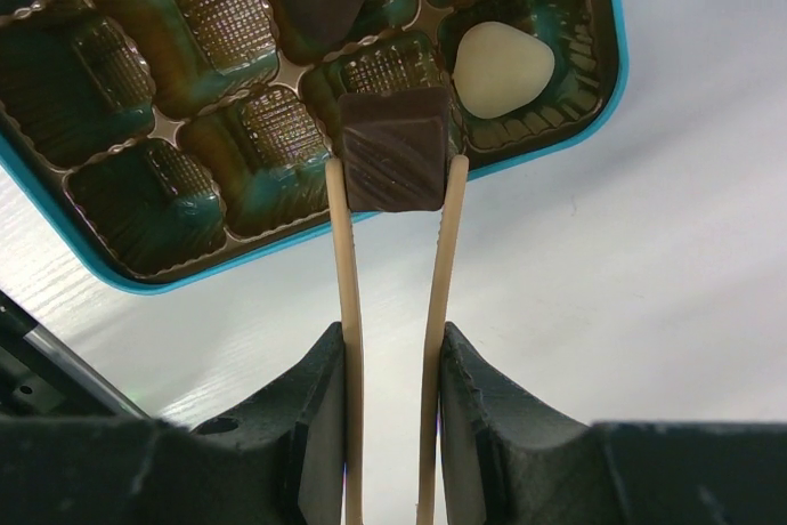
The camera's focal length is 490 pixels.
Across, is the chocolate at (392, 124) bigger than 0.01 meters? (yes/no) Yes.
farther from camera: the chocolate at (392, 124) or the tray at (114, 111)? tray
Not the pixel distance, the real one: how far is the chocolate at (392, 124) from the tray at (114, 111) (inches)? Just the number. 5.3
